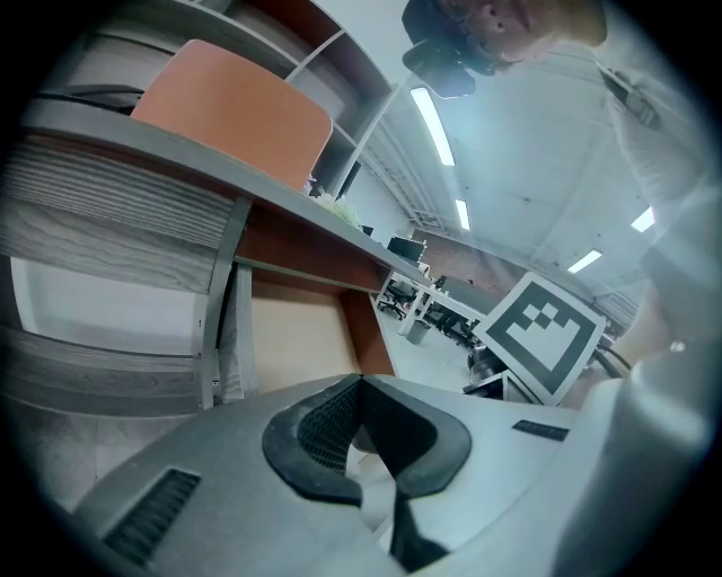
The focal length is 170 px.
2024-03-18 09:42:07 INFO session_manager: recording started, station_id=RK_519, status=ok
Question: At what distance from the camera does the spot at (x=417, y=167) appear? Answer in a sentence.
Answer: Along the camera's viewing axis, the spot at (x=417, y=167) is 2.77 m out.

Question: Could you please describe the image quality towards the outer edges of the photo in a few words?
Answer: Fisheye distortion with dark corners

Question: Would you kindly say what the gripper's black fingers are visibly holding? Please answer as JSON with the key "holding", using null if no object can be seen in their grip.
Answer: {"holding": null}

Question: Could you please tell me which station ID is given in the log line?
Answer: The station ID in the log line is RK_519.

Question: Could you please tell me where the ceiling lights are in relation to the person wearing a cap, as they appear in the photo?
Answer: The ceiling lights appear below the person's head in the photo.

